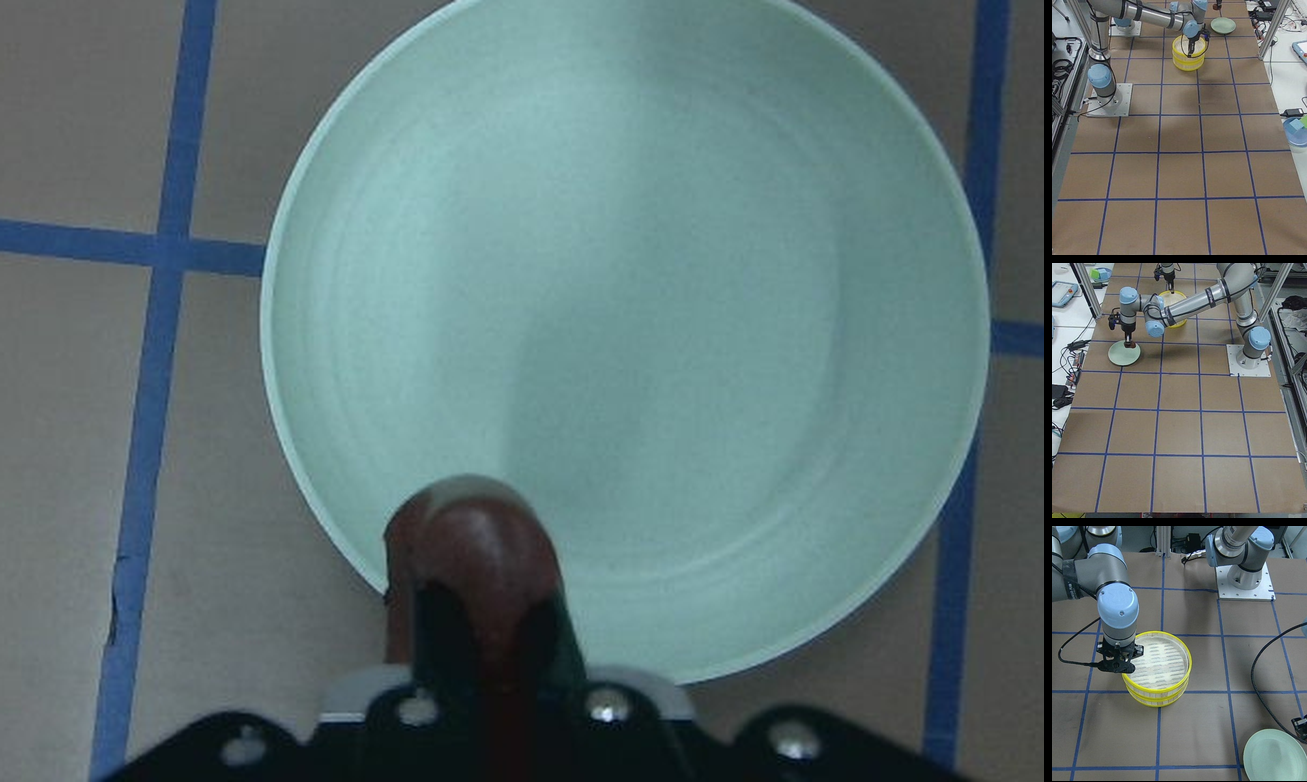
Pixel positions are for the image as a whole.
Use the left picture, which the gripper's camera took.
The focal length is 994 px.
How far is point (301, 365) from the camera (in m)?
0.283
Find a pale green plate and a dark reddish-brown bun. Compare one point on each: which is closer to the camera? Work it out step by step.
Pale green plate: at (637, 288), depth ≈ 29.4 cm
Dark reddish-brown bun: at (469, 550), depth ≈ 13.8 cm
Compare the depths: 13.8 < 29.4
Closer to the camera: dark reddish-brown bun
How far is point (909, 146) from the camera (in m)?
0.275
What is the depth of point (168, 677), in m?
0.294
